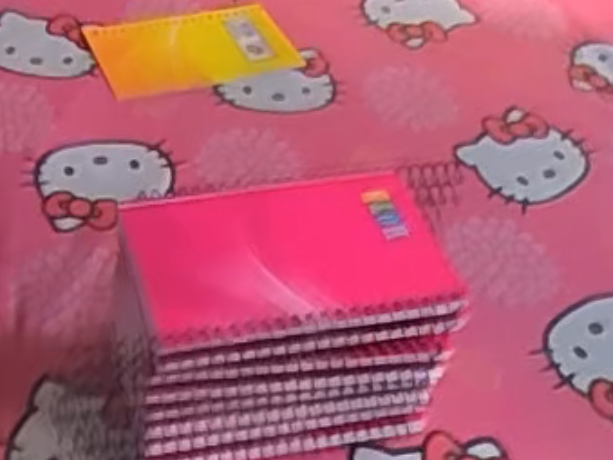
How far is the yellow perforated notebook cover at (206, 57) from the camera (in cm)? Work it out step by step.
Edge pixels: (96, 64), (289, 39)
Physical size ≈ 12.9 cm
Size in pixels = √((289 − 96)² + (64 − 39)²) = 195 px
Focal length ≈ 1070 px
Depth = focal length × physical size / size in pixels = 1070 × 12.9 / 195 = 70.8 cm
